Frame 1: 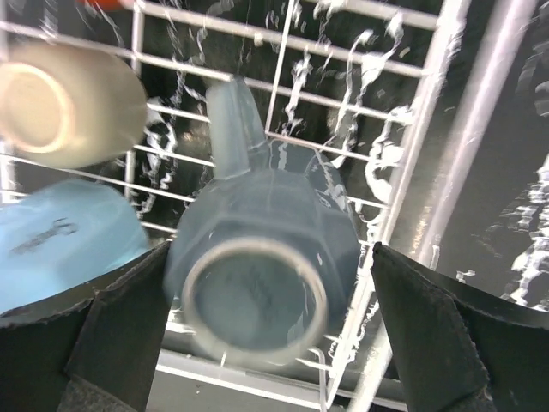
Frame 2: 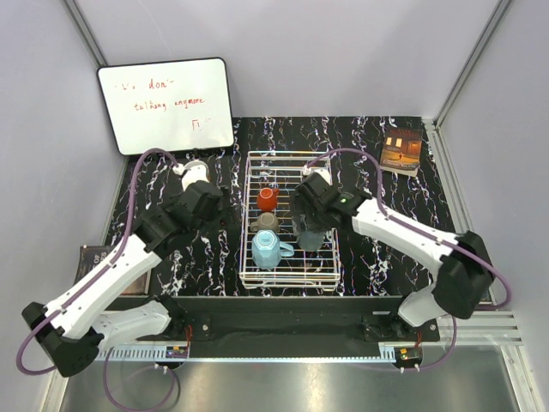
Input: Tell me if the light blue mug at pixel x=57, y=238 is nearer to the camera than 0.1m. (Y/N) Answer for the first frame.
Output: N.
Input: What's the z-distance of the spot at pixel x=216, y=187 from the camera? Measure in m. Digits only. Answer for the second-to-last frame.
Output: 0.126
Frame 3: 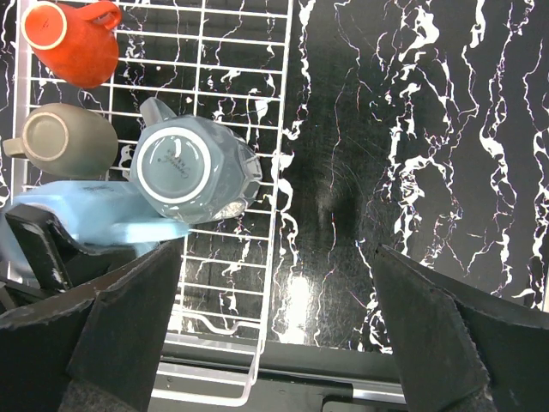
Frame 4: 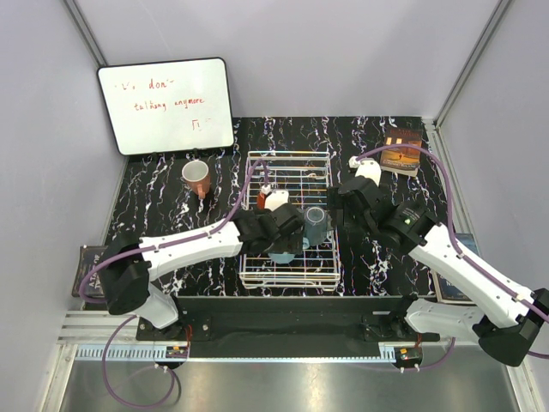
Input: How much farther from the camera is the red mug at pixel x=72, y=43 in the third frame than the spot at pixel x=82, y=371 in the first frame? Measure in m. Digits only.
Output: 0.195
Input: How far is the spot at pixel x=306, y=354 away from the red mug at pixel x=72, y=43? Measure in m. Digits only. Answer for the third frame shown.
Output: 0.372
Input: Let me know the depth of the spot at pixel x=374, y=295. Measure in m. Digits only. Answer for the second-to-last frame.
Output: 0.361
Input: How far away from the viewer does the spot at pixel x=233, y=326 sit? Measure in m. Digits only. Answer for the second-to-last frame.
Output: 0.356
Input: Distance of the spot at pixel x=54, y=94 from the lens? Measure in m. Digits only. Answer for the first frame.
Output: 0.152
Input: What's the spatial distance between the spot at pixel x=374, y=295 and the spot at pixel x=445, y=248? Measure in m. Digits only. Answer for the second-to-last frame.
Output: 0.090
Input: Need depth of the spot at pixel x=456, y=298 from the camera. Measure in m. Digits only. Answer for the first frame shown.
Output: 0.085
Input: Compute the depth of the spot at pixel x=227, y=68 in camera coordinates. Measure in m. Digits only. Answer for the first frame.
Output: 0.235
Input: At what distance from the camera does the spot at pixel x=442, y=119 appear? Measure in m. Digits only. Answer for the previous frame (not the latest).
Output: 0.348
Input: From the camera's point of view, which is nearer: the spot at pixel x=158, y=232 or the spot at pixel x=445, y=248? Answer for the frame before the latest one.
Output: spot at pixel x=158, y=232
